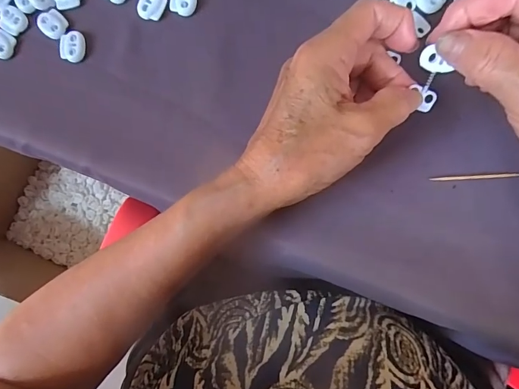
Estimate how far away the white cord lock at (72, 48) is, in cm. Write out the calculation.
Edge pixels: (72, 30), (72, 62)
Real size ≈ 2.5 cm
Apparent size = 62 − 30 = 32 px
Focal length ≈ 370 px
Depth = focal length × real size ÷ apparent size = 370 × 2.5 ÷ 32 = 28.9 cm
